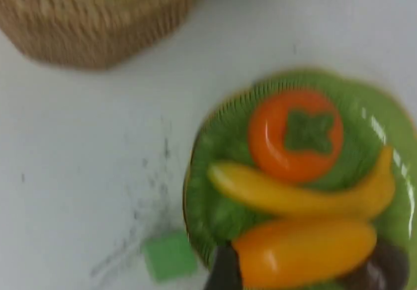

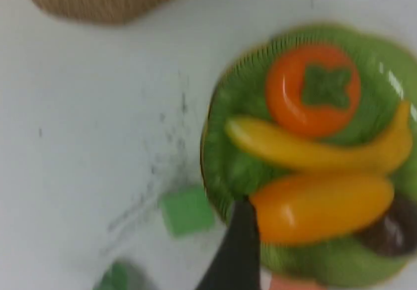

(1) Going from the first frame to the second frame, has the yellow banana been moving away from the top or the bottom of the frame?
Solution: The bottom
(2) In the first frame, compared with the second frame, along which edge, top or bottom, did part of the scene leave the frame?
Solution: Bottom
